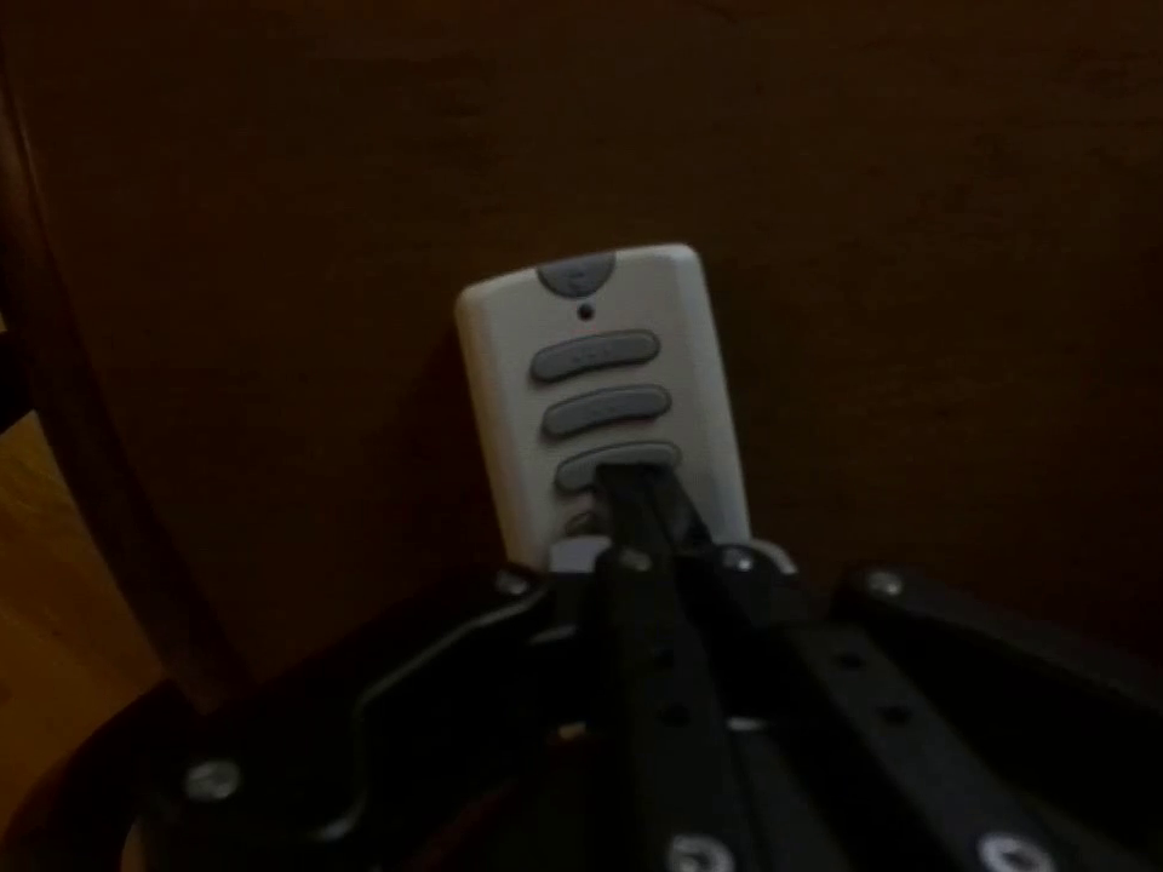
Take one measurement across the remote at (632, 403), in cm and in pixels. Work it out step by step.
Real size ≈ 5.0 cm
Opposite edges: (479, 432), (726, 386)
Apparent size = √((726 - 479)² + (432 - 386)²) = 251 px
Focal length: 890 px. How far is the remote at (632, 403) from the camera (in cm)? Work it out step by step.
Depth = focal length × real size / apparent size = 890 × 5.0 / 251 = 17.7 cm
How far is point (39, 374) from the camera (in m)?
0.20
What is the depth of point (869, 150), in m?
0.19
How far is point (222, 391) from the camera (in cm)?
19.7
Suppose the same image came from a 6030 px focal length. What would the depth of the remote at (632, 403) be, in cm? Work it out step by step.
Depth = focal length × real size / apparent size = 6030 × 5.0 / 251 = 120.1 cm
